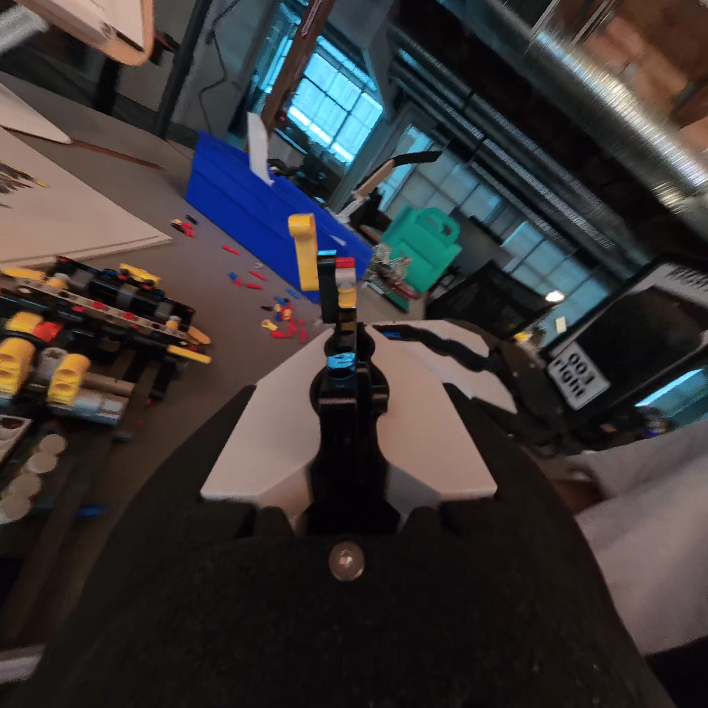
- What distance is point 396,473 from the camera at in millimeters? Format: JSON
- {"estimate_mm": 69}
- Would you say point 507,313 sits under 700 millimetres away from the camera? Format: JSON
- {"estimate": false}
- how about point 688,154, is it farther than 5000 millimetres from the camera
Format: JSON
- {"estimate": false}
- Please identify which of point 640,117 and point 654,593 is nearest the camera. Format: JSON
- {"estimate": "point 654,593"}
